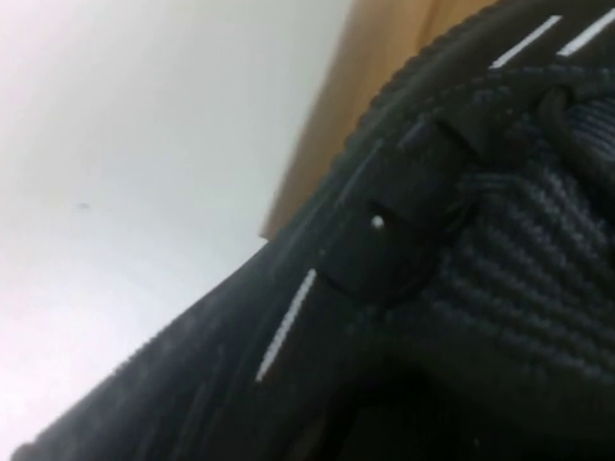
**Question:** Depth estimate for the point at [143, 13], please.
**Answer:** The distance from the camera to the point at [143, 13] comes out to 448 mm.

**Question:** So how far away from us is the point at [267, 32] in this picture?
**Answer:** The point at [267, 32] has a depth from the camera of 430 mm.

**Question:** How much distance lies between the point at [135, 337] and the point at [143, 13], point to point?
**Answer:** As the crow flies, the point at [135, 337] to the point at [143, 13] is 185 mm.

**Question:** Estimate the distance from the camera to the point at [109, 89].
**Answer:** The range from the camera to the point at [109, 89] is 445 mm.

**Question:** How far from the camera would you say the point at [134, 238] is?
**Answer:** The image puts the point at [134, 238] at a depth of 430 mm.

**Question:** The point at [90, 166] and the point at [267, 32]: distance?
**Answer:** The direct distance between the point at [90, 166] and the point at [267, 32] works out to 125 mm.

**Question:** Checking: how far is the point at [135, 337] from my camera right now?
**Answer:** The z-distance from the camera to the point at [135, 337] is 421 mm.

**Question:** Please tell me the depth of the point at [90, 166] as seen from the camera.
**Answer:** The point at [90, 166] sits 441 mm from the camera.

